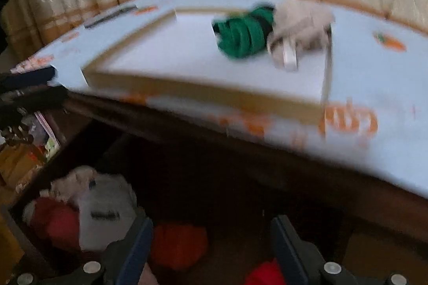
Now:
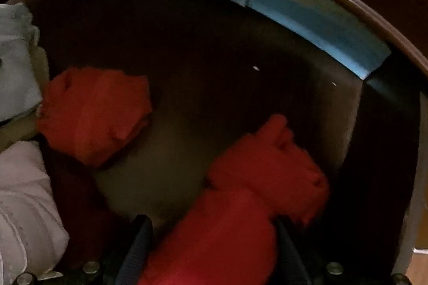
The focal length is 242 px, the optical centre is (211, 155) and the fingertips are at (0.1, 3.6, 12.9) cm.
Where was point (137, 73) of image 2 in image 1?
[200, 226]
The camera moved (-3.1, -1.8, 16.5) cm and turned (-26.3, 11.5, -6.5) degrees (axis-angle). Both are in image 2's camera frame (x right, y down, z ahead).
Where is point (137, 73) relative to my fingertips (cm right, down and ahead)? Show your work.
Match in image 1: (200, 226)
Lens distortion: too large to triangulate
Estimated depth ~ 14.3 cm
Right of the camera ~ -4.7 cm
Down from the camera ~ -5.2 cm
From the fingertips = (right, down, depth) - fingertips = (-4.7, -5.2, 14.3) - (0.1, 3.6, 12.9) = (-4.8, -8.8, 1.4) cm
Would the fingertips close on that exact spot? no
